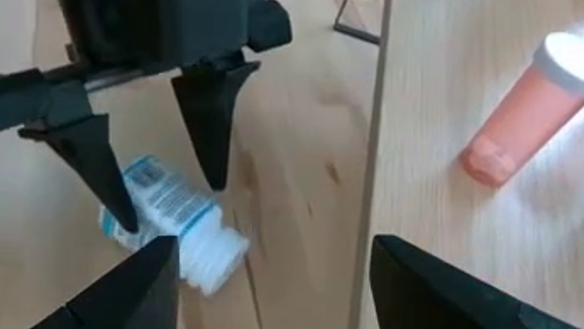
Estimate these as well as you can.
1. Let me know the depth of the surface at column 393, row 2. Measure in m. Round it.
approximately 0.32 m
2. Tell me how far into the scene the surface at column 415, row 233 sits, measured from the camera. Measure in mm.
approximately 224 mm
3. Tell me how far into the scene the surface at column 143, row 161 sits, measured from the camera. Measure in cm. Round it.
approximately 32 cm
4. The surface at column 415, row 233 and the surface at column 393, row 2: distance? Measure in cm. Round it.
approximately 15 cm
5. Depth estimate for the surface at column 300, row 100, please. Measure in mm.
approximately 472 mm
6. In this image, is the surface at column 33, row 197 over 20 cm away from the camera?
yes
